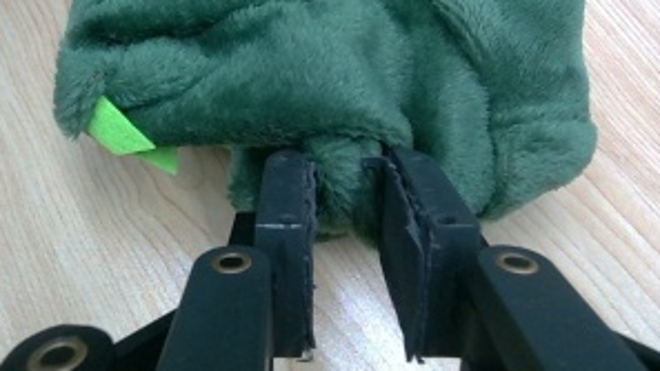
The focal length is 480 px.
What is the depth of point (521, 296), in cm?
6.3
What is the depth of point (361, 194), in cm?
9.4
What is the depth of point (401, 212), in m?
0.085
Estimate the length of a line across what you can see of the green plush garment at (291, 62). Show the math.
Physical span: about 12.3 cm
Opposite edges: (58, 62), (583, 62)
Apparent span = 583 - 58 = 525 px
